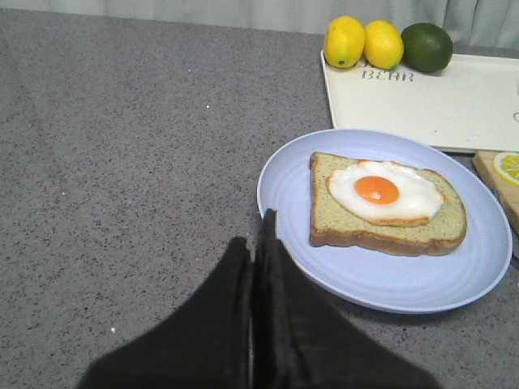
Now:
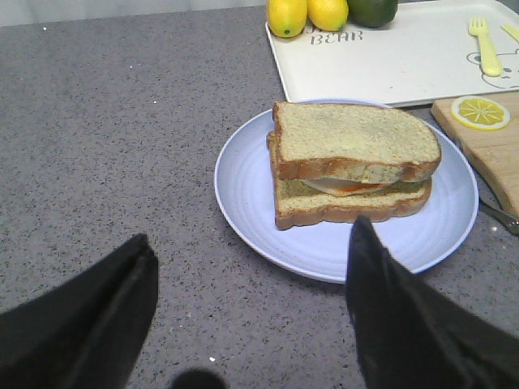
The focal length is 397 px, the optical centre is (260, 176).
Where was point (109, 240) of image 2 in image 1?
[150, 225]
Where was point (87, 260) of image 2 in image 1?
[127, 240]
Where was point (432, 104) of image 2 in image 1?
[475, 154]
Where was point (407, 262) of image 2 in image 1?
[433, 300]
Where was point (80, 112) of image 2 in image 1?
[138, 103]
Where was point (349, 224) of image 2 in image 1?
[380, 253]
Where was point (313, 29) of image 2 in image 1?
[366, 64]
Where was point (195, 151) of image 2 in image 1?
[239, 157]
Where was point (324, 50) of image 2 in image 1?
[374, 85]
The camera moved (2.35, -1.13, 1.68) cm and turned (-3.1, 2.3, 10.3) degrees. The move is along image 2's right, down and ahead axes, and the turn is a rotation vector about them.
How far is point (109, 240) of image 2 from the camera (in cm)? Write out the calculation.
In image 1: (150, 225)
Lens distortion: small
Corrected for the turn = (150, 225) rotated by (3.1, -2.3, -10.3) degrees = (142, 224)
Shift in x = 142 - 109 = 33 px
Pixels from centre = 142 - 260 = -118 px
Depth = (focal length * move right - pixels from centre * move ahead) / shift = (397 * 2.35 - (-118) * 1.68) / 33 = (932.95 - (-198.24)) / 33 = 1131.19 / 33 = 34.3 cm
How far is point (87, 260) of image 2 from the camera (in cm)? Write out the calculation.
In image 1: (127, 240)
Lens distortion: small
Corrected for the turn = (127, 240) rotated by (3.1, -2.3, -10.3) degrees = (122, 243)
Shift in x = 122 - 87 = 35 px
Pixels from centre = 122 - 260 = -138 px
Depth = (focal length * move right - pixels from centre * move ahead) / shift = (397 * 2.35 - (-138) * 1.68) / 35 = (932.95 - (-231.84)) / 35 = 1164.79 / 35 = 33.3 cm
